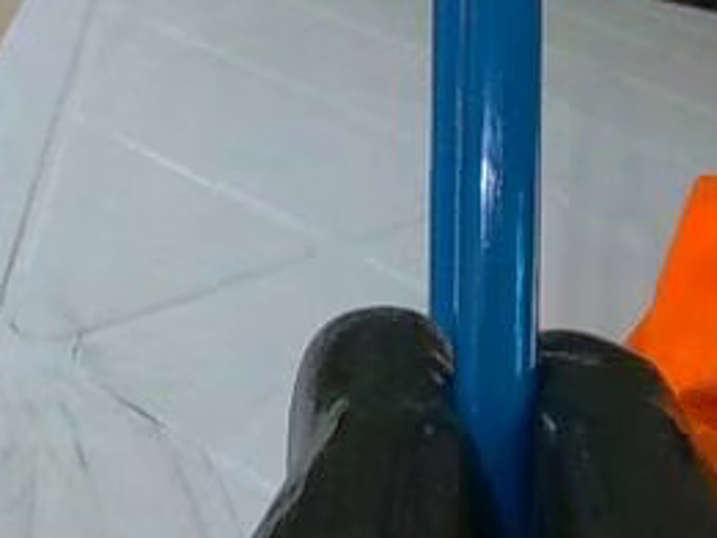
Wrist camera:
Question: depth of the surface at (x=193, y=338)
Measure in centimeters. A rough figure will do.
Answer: 30 cm from the camera.

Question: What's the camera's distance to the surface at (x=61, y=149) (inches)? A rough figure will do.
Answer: About 15 in.

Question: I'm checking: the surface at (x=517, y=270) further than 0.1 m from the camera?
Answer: no

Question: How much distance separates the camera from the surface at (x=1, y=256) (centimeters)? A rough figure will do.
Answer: Approximately 31 cm.

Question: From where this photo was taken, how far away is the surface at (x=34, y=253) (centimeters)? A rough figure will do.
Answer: The camera is 31 cm from the surface at (x=34, y=253).

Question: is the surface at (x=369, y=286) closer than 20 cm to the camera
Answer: no

